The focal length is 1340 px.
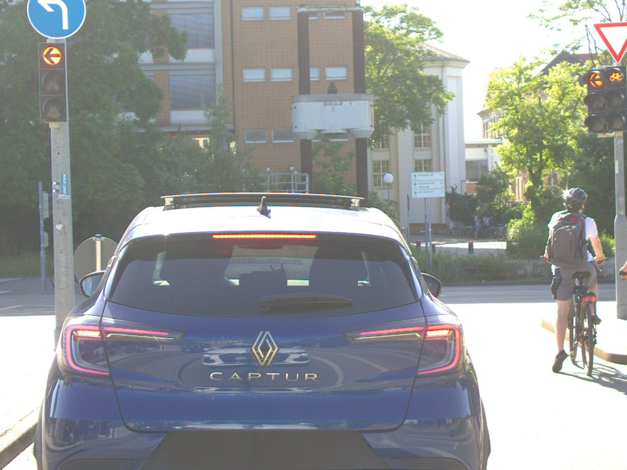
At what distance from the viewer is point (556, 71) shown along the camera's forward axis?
233 feet

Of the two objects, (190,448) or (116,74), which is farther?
(116,74)

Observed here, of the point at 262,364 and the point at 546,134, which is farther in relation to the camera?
the point at 546,134

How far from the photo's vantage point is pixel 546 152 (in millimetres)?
76520

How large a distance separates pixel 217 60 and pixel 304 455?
75708 mm

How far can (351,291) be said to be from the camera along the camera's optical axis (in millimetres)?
5135

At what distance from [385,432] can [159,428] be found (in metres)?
0.82

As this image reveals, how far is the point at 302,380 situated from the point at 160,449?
22.4 inches

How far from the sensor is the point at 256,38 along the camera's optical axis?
79.4 metres

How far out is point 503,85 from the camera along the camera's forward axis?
79.1m

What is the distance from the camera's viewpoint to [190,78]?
79489mm

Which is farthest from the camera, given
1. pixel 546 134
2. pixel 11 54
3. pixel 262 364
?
pixel 546 134

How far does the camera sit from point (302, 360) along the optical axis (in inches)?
191

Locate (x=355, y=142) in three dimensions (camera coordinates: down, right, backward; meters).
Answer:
(-4.59, 2.10, -67.06)

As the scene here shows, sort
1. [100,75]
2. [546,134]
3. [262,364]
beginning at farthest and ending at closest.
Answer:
[546,134] → [100,75] → [262,364]

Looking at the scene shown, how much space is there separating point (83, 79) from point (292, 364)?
58676mm

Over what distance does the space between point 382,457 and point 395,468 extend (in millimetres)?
62

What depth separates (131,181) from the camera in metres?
53.6

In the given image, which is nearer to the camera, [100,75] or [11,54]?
[11,54]

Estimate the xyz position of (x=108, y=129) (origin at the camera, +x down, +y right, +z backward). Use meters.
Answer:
(-4.12, -8.03, -52.58)

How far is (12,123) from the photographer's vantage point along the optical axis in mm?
52598

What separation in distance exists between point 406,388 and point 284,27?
248ft

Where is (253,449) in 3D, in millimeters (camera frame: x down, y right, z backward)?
(770, -217, -4847)
